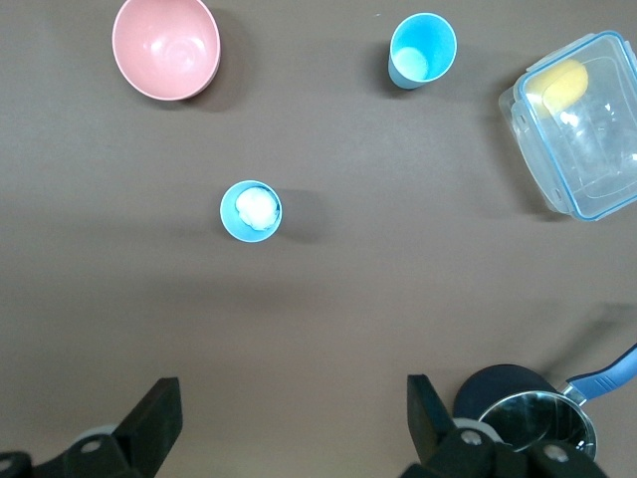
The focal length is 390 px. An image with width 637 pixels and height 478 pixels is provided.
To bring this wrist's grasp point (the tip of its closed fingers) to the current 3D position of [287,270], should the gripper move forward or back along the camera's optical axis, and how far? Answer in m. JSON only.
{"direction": "forward", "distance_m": 0.411}

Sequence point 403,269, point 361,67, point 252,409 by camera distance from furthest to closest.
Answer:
1. point 252,409
2. point 403,269
3. point 361,67

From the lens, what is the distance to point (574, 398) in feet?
1.72

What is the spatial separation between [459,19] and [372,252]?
0.34 metres

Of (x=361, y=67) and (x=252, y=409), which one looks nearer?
(x=361, y=67)

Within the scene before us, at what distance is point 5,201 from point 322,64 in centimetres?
50.7

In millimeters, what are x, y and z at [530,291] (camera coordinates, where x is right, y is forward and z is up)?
(313, 573, -76)

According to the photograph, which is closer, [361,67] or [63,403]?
[361,67]

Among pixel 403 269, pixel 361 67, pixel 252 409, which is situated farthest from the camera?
pixel 252 409

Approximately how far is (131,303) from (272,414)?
0.28m

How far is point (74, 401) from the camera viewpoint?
0.61 metres

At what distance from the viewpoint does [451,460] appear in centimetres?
9.4

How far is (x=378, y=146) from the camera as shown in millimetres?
545

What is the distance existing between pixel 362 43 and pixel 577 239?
16.48 inches

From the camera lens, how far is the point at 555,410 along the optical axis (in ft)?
1.73

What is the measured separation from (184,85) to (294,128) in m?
0.16

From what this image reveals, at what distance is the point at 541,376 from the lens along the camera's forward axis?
22.69 inches

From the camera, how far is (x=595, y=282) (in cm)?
56.9

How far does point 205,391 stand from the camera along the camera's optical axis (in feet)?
2.00

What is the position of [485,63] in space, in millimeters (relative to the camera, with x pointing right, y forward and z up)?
(226, 525, 244)

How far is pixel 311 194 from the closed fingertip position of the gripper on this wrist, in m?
0.41

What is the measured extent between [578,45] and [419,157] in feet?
0.74

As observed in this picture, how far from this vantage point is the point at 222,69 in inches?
20.95

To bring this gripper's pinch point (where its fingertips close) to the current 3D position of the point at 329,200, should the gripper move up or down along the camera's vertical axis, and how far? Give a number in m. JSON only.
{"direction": "up", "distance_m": 0.117}

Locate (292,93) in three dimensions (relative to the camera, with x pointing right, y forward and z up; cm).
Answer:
(-4.0, 53.6, 20.6)

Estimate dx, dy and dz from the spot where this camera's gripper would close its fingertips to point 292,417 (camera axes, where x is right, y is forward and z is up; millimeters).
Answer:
(-35, 449, -223)
